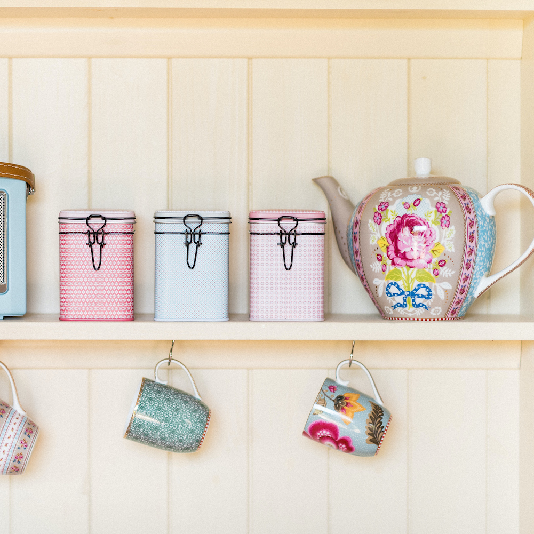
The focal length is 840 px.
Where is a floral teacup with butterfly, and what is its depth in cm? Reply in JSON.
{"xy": [348, 416], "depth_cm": 95.7}
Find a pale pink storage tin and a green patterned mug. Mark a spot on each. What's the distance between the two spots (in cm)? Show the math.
Pale pink storage tin: at (286, 265), depth: about 94.2 cm
Green patterned mug: at (168, 415), depth: about 95.0 cm
Offset across the image: about 21.5 cm
Depth offset = 95.0 - 94.2 = 0.8 cm
Distance = sqrt(offset across the image^2 + depth offset^2) = sqrt(21.5^2 + 0.8^2) = 21.5 cm
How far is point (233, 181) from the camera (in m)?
1.030
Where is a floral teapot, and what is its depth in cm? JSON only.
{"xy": [422, 242], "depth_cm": 91.5}
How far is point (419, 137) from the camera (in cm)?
103.4
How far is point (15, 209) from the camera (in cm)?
93.8
